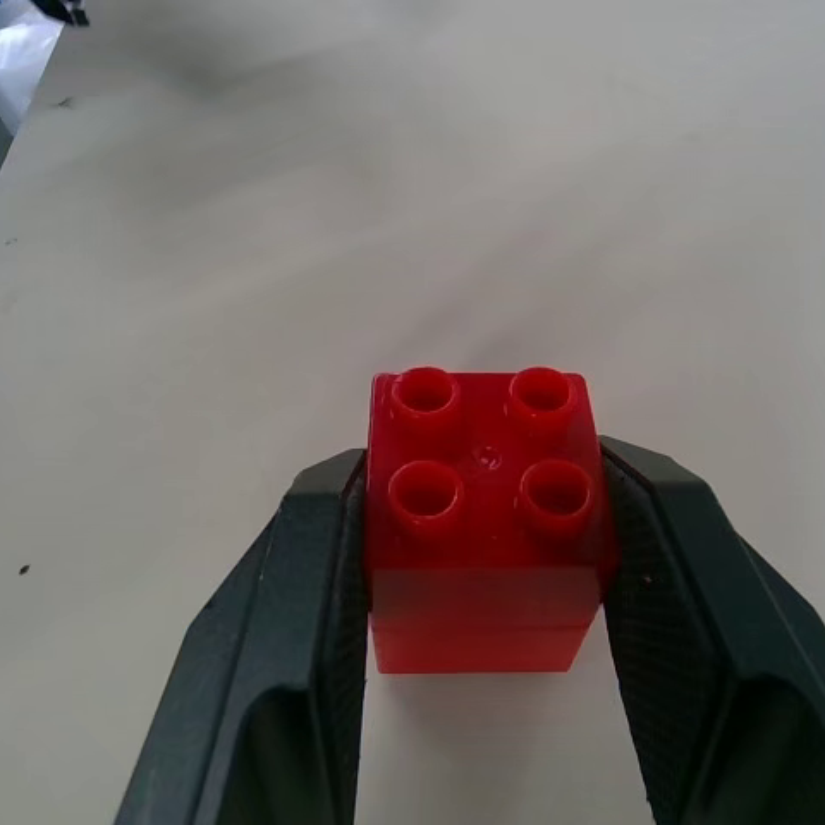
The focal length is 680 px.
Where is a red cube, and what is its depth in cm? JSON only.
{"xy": [488, 531], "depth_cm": 8.0}
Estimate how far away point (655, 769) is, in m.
0.07
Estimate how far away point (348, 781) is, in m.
0.07
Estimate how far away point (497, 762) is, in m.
0.10
